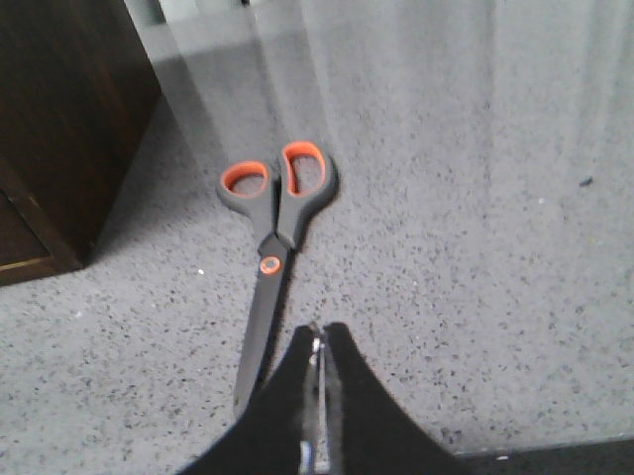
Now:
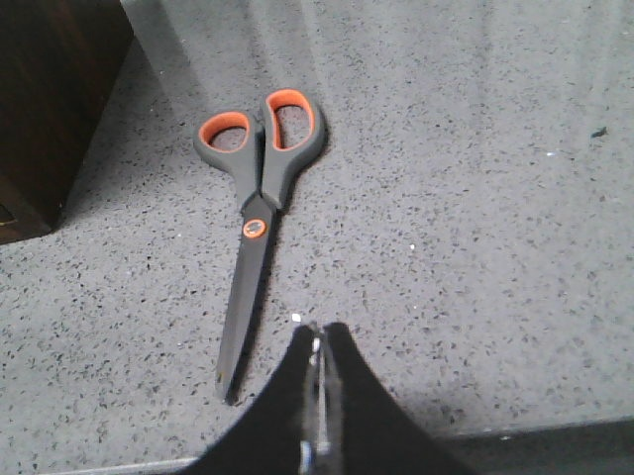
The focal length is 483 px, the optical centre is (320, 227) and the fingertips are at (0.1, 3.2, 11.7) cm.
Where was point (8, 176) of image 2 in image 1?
[49, 217]
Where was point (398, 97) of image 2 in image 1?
[403, 149]
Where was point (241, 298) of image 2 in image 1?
[257, 327]
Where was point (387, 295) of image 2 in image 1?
[392, 326]
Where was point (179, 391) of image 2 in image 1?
[199, 413]
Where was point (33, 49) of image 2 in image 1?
[76, 106]
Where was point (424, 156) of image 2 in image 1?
[426, 202]
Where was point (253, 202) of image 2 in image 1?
[269, 241]
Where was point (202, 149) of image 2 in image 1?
[223, 195]
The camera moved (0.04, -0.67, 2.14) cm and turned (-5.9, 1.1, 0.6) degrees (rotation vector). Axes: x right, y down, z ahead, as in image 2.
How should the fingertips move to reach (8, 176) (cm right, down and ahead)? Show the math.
Same point in image 1: (49, 217)
Lens distortion: small
Without the rotation = (49, 217) rotated by (5.9, -1.1, -0.6) degrees = (34, 170)
Shift in x = 34 - 8 = 26 px
Pixels from centre = 34 - 320 = -286 px
Depth = (focal length * move right - pixels from centre * move ahead) / shift = (483 * 0.04 - (-286) * 2.14) / 26 = (19.32 - (-612.04)) / 26 = 631.36 / 26 = 24.3 cm
Right of the camera: about -15.5 cm
Down from the camera: about -2.5 cm
Offset = (right, down, depth) - fingertips = (-15.5, -2.5, 24.3) - (0.1, 3.2, 11.7) = (-15.6, -5.7, 12.6) cm
Between the fingers? no
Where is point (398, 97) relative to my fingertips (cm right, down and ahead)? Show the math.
Same point in image 1: (403, 149)
Lens distortion: small
Without the rotation = (403, 149) rotated by (5.9, -1.1, -0.6) degrees = (394, 96)
Shift in x = 394 - 398 = -4 px, too small to triangulate
Depth by eye: about 30.2 cm
Right of the camera = (x - centre x) * depth / focal length = (398 - 320) * 30.2 / 483 = 4.9 cm
Down from the camera = (y - centre y) * depth / focal length = (97 - 227) * 30.2 / 483 = -8.1 cm
Offset = (right, down, depth) - fingertips = (4.9, -8.1, 30.2) - (0.1, 3.2, 11.7) = (4.8, -11.3, 18.5) cm
Between the fingers? no
